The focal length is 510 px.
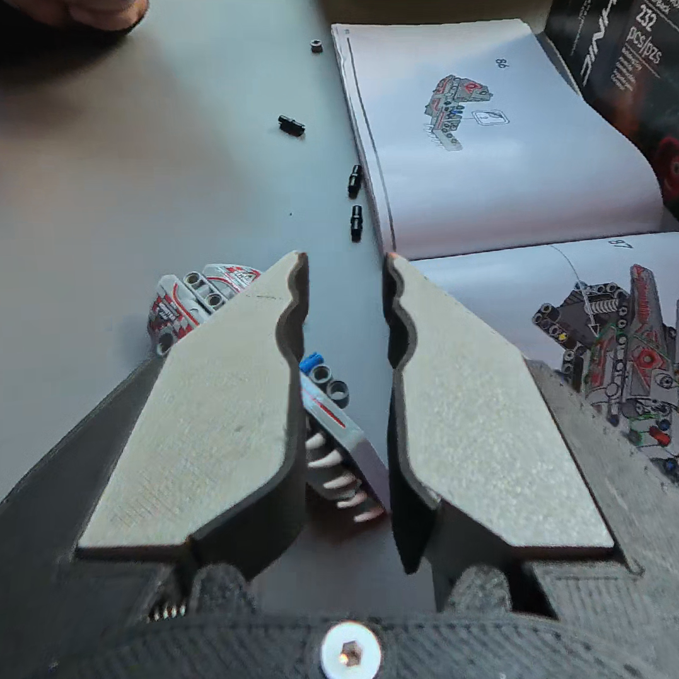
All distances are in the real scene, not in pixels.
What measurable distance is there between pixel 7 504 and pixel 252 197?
20.0cm

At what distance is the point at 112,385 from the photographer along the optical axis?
0.198 meters

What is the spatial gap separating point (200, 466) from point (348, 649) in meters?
0.033

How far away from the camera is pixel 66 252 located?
234 mm

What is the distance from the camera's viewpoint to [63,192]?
0.254 m

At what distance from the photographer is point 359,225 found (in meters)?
0.230

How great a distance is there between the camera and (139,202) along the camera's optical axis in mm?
249

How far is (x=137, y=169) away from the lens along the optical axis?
26.1 cm

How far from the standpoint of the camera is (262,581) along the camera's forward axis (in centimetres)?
16.1

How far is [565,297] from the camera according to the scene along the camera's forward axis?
0.628 ft

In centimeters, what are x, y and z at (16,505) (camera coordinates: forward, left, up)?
(7.0, 4.3, -2.2)

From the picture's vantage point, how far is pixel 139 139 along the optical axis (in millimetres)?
274

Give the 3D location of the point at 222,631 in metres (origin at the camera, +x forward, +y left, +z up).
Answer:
(0.054, 0.012, -0.029)

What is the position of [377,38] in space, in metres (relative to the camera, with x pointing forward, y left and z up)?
(0.306, -0.024, 0.191)
